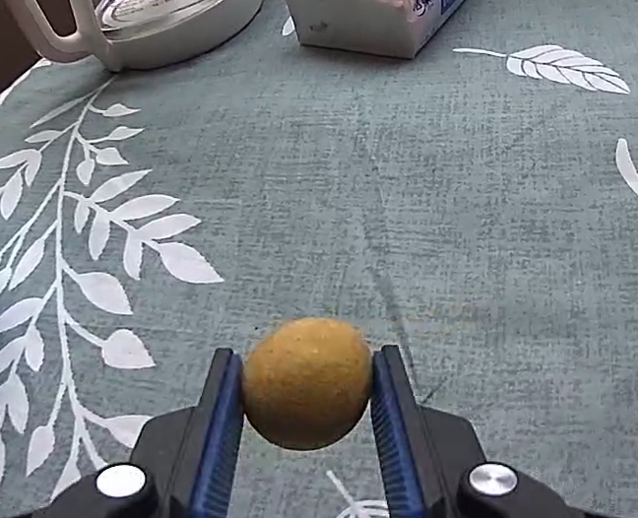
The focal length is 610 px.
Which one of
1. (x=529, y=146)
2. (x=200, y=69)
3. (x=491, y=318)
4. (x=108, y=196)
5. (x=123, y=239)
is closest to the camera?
(x=491, y=318)

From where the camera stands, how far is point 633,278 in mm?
208

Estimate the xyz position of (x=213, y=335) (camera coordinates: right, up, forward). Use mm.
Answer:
(-43, -31, 242)

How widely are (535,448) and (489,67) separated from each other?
0.222 meters

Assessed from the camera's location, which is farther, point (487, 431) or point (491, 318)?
point (491, 318)

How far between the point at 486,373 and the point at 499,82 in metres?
0.175

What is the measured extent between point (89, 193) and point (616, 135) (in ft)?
0.924

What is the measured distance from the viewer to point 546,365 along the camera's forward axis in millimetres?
196

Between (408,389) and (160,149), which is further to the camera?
(160,149)

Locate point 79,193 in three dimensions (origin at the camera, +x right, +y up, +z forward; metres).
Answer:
(-0.139, 0.036, 0.331)

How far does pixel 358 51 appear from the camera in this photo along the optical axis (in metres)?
0.372

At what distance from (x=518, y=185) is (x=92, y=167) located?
0.798ft

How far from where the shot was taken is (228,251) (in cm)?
27.1

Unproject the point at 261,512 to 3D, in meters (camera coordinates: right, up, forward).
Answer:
(-0.018, -0.083, 0.185)

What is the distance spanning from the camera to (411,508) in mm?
76

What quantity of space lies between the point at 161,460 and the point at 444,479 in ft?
0.137

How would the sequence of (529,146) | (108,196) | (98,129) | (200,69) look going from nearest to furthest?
(529,146), (108,196), (98,129), (200,69)

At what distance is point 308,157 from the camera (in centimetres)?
29.9

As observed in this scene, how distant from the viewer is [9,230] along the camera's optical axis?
12.63 inches

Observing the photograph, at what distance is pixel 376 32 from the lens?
13.86 inches

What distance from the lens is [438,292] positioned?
0.755 ft

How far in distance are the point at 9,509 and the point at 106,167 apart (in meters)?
0.208

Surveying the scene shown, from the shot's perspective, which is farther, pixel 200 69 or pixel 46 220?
pixel 200 69
